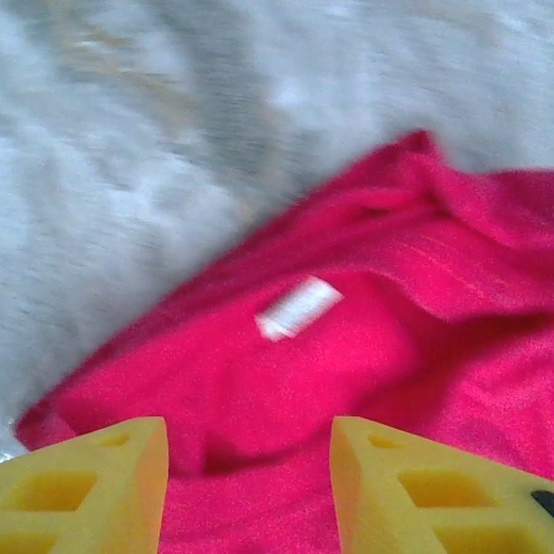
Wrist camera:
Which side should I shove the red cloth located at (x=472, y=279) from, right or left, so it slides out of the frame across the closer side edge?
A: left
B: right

A

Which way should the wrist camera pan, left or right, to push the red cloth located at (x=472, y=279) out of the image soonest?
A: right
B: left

B

